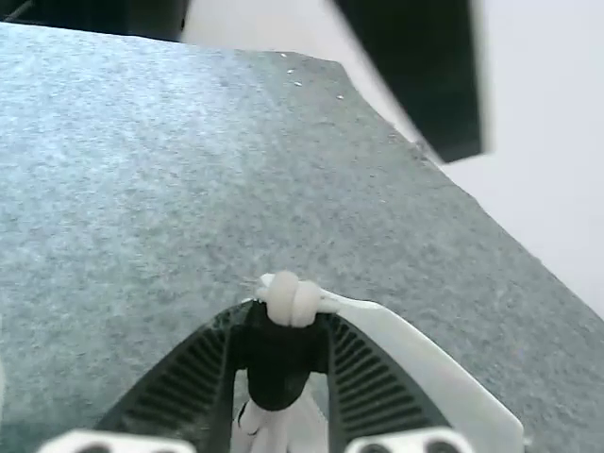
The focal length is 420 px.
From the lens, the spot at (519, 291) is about 45.3cm away.
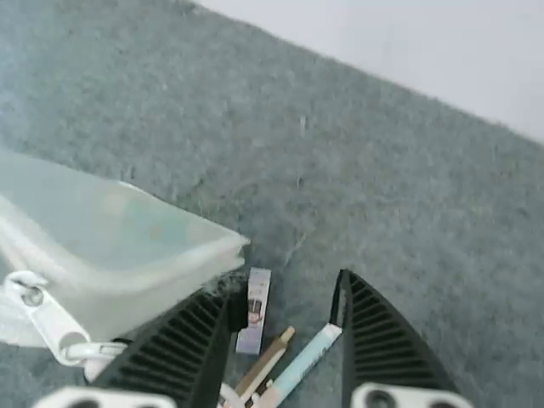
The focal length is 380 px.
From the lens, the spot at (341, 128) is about 41.4cm away.
